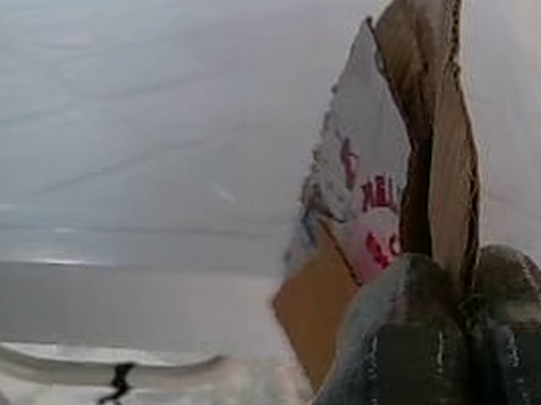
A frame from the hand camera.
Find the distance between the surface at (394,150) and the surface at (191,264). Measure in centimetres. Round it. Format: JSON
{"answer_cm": 22}
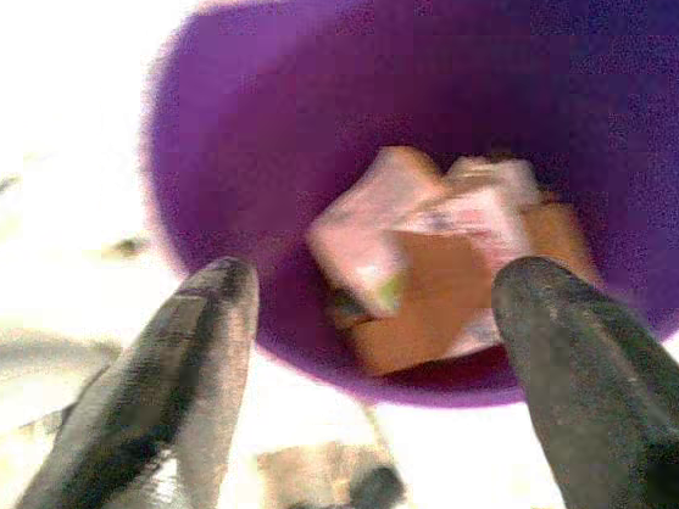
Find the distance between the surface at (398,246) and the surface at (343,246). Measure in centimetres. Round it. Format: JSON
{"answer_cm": 5}
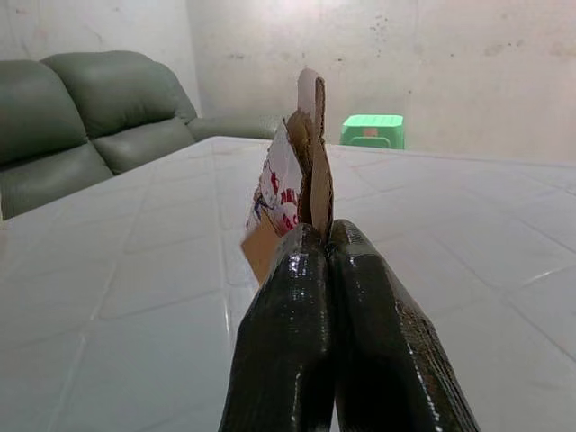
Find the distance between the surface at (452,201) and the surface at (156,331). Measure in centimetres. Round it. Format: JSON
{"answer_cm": 38}
